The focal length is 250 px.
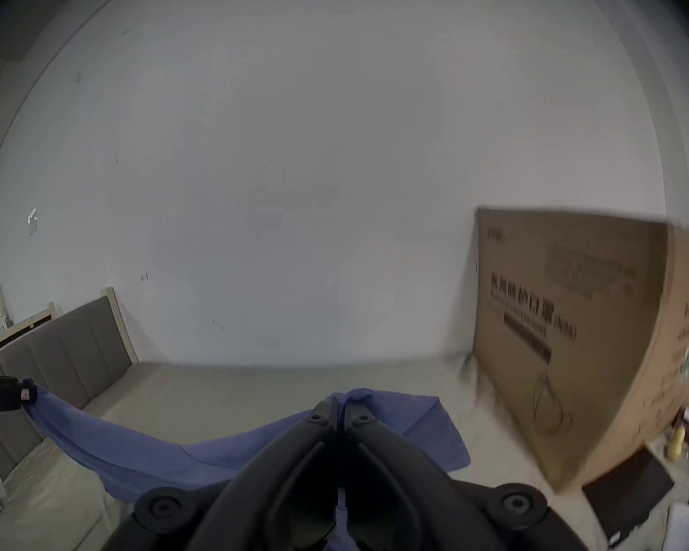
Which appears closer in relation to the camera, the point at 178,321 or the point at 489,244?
the point at 489,244

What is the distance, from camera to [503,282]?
0.580 metres

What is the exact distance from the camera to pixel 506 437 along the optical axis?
1.338 ft

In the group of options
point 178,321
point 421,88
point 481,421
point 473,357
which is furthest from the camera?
point 178,321

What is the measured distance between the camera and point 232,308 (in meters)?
0.825

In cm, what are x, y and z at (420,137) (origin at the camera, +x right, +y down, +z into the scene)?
(22.8, -41.7, 66.5)

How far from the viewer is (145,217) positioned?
0.769 metres

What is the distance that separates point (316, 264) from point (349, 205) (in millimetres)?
207

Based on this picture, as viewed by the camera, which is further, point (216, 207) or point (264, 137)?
point (216, 207)

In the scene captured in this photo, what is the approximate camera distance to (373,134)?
67.5cm

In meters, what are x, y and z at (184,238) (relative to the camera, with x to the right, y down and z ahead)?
(-0.570, -0.144, 0.779)

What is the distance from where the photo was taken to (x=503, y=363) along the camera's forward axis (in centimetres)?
56.1

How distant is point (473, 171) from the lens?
0.674 meters

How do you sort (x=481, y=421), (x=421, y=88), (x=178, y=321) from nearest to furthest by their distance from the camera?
1. (x=481, y=421)
2. (x=421, y=88)
3. (x=178, y=321)

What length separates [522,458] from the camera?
33.7 cm

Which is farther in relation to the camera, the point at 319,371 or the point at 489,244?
the point at 319,371

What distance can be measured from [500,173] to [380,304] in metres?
0.585

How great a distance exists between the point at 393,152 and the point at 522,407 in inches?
29.94

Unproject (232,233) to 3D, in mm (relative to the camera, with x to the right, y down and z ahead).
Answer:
(-366, -144, 767)

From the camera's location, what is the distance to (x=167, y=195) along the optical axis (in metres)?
0.746

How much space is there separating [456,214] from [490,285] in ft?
0.775

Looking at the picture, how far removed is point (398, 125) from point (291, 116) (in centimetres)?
32.3

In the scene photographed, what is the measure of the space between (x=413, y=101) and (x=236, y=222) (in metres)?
0.675
